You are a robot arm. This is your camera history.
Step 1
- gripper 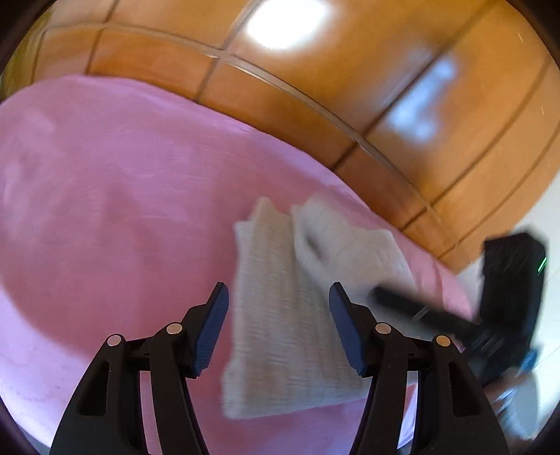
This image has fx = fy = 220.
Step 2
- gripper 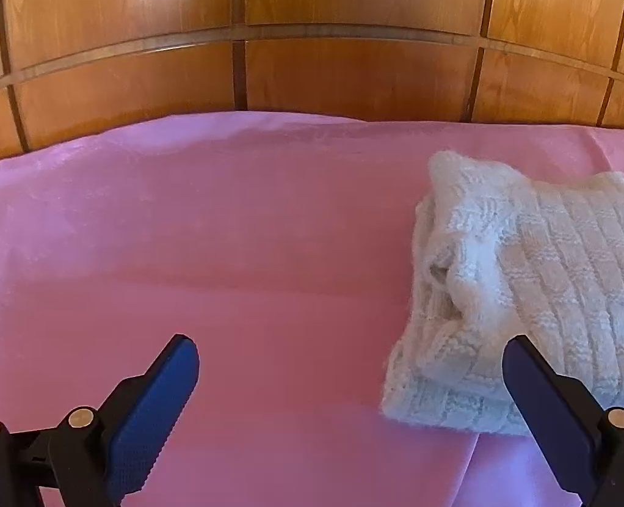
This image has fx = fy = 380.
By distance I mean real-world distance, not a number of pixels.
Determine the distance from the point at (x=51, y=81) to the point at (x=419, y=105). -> 0.588 m
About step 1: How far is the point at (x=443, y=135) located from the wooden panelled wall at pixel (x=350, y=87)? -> 0.321 m
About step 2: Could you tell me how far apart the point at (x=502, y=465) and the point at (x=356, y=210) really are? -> 0.247 m
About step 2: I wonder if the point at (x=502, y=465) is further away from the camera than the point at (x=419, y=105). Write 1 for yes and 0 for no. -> 0
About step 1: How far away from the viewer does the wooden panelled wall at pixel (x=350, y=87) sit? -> 0.391 m
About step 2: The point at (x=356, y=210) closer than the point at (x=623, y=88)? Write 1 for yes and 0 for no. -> 1
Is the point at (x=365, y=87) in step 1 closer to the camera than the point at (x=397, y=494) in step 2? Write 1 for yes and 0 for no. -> 0
